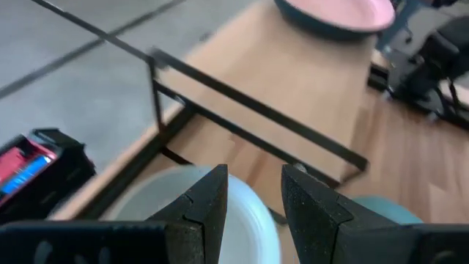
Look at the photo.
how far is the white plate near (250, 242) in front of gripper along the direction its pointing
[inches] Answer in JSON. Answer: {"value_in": 5.2}
